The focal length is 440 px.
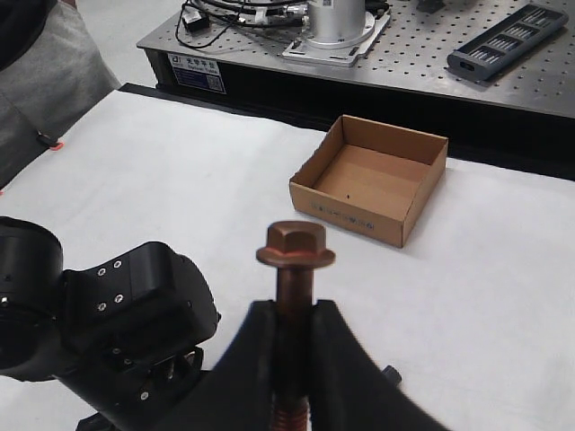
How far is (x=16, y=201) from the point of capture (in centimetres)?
68.1

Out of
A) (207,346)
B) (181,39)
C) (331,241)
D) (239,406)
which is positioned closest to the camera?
(239,406)

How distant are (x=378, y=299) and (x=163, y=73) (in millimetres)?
638

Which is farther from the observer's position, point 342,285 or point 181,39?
point 181,39

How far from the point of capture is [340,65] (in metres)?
0.683

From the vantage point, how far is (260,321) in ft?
0.327

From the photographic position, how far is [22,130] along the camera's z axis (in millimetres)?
789

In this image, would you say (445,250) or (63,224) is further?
(63,224)

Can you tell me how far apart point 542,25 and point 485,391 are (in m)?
0.517

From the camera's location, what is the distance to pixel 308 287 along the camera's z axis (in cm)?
10.6

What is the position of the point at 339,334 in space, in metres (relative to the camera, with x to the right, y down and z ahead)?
(0.010, 0.030, 0.095)

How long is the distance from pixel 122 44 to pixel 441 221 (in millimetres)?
2296

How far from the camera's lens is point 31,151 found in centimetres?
80.5

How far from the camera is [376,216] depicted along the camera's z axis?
495 mm

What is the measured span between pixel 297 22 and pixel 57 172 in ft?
1.524

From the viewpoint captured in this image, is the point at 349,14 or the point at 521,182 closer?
the point at 521,182

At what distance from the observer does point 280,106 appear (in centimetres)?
76.7

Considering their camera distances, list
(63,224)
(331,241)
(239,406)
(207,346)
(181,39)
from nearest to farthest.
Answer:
(239,406)
(207,346)
(331,241)
(63,224)
(181,39)

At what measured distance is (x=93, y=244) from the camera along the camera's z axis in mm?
596

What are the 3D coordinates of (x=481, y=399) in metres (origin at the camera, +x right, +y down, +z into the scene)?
(0.169, 0.182, 0.397)

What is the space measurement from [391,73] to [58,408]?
0.588 meters

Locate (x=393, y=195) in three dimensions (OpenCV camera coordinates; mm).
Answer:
(129, -1, 563)

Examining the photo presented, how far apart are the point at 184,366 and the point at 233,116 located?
0.497m
